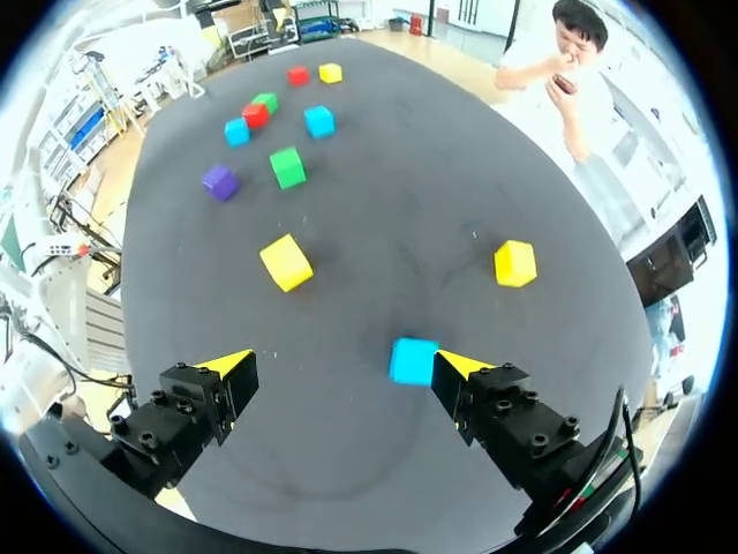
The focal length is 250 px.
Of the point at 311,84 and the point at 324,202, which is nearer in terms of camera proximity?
the point at 324,202

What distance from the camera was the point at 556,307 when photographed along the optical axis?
0.190 m

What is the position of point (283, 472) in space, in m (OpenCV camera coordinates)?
(-0.059, 0.173, 0.146)

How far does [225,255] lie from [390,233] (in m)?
0.168

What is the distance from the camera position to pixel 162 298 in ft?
0.693

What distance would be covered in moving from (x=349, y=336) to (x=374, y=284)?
0.049 metres

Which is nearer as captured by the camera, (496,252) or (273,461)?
(273,461)

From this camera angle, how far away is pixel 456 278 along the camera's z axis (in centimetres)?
20.8

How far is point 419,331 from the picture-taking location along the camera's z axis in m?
0.192

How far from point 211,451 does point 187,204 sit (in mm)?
292

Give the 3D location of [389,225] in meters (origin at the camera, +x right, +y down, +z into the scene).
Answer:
(0.035, -0.041, 0.232)

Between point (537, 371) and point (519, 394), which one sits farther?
point (537, 371)

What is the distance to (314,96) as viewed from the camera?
347 millimetres

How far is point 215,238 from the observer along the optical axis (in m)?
0.237

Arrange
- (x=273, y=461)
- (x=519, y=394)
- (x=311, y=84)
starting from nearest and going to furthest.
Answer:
(x=519, y=394), (x=273, y=461), (x=311, y=84)

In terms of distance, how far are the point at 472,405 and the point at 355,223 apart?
195mm

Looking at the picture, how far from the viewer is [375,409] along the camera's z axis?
0.169 meters

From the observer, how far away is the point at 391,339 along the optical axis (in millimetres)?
190

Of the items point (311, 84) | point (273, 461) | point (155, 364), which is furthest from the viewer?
point (311, 84)

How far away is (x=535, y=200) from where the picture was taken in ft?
0.799

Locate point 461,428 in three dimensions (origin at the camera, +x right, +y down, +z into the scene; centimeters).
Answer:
(4.0, 6.0, 6.9)

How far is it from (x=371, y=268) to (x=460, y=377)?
145 millimetres

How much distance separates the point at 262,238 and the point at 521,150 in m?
0.393
